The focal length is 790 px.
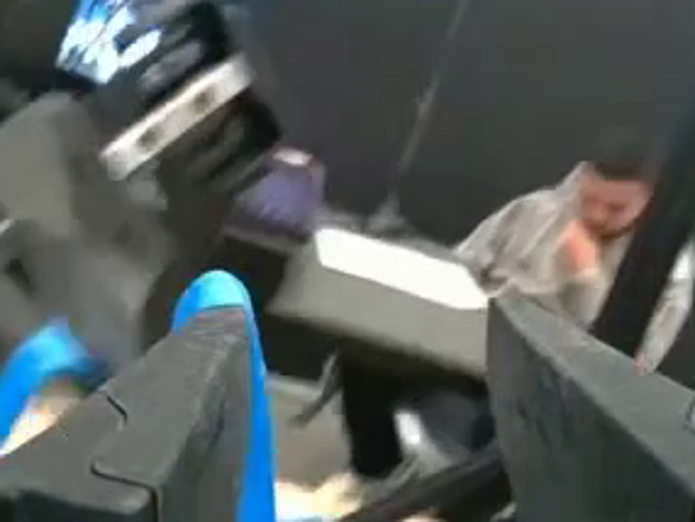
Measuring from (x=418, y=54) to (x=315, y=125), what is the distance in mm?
400

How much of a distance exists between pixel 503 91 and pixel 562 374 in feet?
8.38

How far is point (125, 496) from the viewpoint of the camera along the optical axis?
57mm

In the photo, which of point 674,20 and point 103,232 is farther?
point 674,20

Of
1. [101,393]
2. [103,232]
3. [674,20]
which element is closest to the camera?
[101,393]

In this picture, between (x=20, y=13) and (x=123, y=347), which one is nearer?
(x=123, y=347)

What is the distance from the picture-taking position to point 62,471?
0.200ft

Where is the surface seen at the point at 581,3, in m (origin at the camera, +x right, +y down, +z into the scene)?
(0.739, -0.815, 2.477)

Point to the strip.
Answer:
(257,484)

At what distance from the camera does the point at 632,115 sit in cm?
254.1

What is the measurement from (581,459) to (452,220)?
8.401 ft

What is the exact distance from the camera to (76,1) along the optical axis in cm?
26.2

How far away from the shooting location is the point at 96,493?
57 mm

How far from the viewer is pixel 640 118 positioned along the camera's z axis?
2.54m

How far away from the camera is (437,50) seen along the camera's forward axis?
2512 mm

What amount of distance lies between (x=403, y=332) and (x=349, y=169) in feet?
5.08

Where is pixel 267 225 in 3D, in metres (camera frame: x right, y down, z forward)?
(-0.104, -0.046, 1.012)

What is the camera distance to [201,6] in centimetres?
22.6
